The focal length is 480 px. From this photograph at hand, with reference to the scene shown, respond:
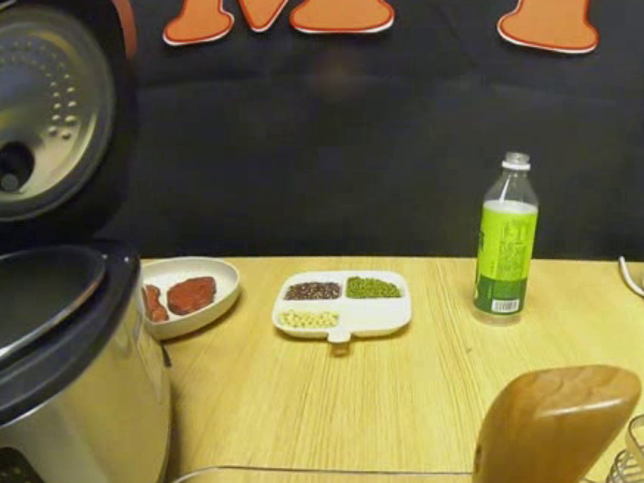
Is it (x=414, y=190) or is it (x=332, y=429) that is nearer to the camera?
(x=332, y=429)

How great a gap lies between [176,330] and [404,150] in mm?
425

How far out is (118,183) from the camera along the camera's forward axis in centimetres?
76.1

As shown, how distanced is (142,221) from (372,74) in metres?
0.458

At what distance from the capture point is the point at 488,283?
495 mm

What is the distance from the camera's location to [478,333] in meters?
0.490

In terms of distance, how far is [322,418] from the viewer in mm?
373

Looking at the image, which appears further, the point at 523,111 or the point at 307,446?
the point at 523,111

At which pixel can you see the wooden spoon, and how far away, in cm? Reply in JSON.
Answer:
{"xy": [544, 454], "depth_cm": 7.7}

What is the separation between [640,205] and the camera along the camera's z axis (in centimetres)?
65.3

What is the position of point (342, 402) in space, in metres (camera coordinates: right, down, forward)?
(0.012, 0.157, 0.392)

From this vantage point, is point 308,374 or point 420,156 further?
point 420,156

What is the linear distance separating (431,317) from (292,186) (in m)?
0.334

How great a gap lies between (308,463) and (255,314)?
0.273m

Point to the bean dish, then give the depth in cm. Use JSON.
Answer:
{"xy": [344, 302], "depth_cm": 55.8}

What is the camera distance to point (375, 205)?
72.9cm

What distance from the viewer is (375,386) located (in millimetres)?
411

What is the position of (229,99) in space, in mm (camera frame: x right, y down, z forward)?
(-160, -245, 700)

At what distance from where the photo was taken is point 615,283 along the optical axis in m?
0.598
